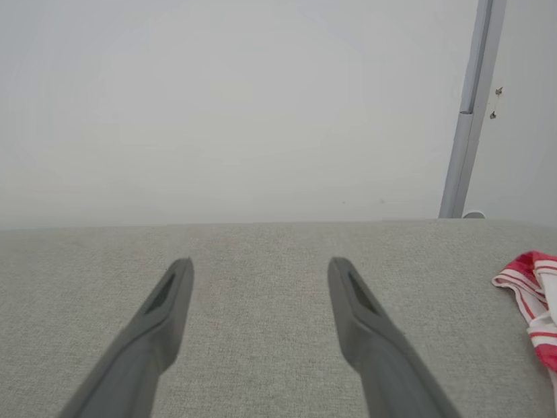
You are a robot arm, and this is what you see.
excess range of the spot at pixel [323, 108] relative to the spot at pixel [13, 365]	298 mm.
the spot at pixel [17, 111] z-depth	544 mm.
straight-line distance the spot at pixel [264, 73] to the spot at pixel [323, 108]	109 mm.
estimated depth of the spot at pixel [142, 54]	501 mm.
the spot at pixel [290, 93] range from camera	531 mm.
